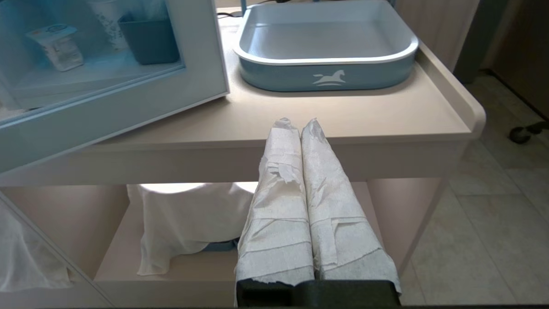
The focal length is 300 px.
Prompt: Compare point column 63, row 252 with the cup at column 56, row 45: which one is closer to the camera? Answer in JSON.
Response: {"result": "cup at column 56, row 45"}

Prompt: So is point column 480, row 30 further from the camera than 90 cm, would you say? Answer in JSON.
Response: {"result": true}

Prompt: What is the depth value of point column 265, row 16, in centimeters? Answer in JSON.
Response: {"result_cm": 76.4}

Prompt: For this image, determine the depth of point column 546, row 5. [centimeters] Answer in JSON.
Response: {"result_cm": 176.2}

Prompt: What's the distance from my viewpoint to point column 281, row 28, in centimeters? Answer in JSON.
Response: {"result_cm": 75.5}

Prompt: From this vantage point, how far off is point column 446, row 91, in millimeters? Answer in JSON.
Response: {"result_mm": 482}

